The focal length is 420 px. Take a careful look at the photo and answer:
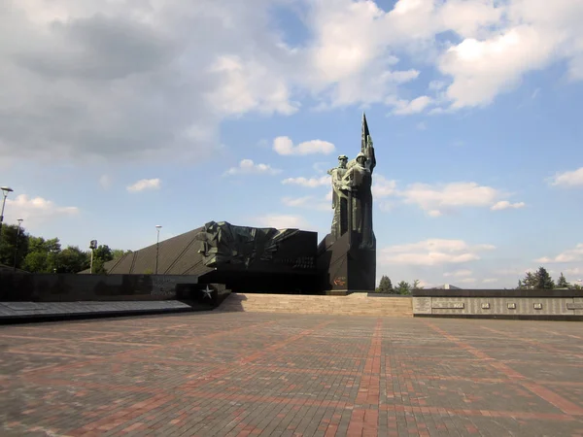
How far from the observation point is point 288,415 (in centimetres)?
459

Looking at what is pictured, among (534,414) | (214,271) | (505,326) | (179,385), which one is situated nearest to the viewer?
(534,414)

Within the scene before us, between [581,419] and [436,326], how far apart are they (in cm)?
1203

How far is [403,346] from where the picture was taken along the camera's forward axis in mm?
10250

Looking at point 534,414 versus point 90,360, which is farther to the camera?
point 90,360

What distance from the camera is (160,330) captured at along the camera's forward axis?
41.5 ft

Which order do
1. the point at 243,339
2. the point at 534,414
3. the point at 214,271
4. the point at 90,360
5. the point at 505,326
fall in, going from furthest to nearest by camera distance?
the point at 214,271 → the point at 505,326 → the point at 243,339 → the point at 90,360 → the point at 534,414

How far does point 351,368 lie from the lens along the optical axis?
7.27 meters

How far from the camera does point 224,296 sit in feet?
89.7

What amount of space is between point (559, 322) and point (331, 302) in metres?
11.5

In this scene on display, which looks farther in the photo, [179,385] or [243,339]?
[243,339]

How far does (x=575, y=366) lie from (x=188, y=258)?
32.2 meters

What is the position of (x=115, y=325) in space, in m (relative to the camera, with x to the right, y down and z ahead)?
(-5.82, 3.54, 14.01)

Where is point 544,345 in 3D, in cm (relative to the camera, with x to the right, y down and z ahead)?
(641, 321, 1076)

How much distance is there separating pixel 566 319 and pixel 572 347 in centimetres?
1248

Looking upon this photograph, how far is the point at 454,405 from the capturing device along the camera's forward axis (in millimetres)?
5078

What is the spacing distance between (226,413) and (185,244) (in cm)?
3518

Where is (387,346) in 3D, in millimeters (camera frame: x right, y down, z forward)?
(2295, 3064, 10188)

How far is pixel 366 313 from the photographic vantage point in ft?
79.0

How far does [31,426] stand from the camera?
13.3ft

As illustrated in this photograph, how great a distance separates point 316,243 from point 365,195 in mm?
6159

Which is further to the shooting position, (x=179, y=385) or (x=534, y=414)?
(x=179, y=385)

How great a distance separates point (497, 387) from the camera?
5957 millimetres
